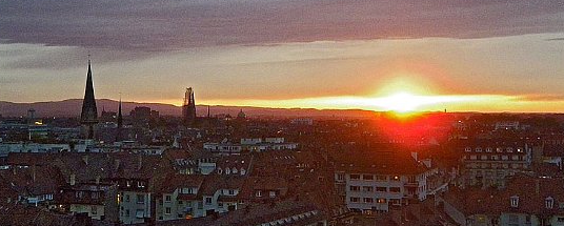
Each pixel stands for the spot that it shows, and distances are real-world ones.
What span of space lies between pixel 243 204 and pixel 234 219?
1825 centimetres

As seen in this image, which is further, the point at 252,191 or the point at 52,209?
the point at 252,191

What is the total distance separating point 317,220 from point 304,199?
11.9 ft

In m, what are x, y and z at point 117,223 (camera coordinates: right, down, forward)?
(-11.01, 7.39, 47.53)

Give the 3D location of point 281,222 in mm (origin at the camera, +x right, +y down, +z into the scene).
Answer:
(-59, 9517, 62556)

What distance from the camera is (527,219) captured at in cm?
6399

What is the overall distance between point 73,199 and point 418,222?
37082 millimetres

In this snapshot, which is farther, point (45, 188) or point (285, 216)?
point (45, 188)

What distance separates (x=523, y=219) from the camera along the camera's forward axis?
2520 inches

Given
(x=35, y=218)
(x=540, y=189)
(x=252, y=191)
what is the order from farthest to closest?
(x=252, y=191), (x=540, y=189), (x=35, y=218)

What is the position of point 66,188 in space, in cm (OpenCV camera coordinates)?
(-2381, 840, 7839)

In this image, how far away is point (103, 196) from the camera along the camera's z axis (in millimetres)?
74352

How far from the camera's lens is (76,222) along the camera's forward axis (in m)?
50.7

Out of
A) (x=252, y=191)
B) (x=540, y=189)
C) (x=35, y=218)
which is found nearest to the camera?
(x=35, y=218)

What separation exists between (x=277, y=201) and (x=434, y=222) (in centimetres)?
1405

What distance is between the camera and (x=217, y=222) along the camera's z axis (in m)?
54.8

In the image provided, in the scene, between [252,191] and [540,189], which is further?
[252,191]

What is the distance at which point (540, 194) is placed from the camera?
6509 centimetres

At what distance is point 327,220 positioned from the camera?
232 ft

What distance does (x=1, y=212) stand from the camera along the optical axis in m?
60.0

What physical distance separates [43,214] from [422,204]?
32.5 meters

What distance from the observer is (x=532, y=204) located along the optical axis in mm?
64516

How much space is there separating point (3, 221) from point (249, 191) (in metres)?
27.9
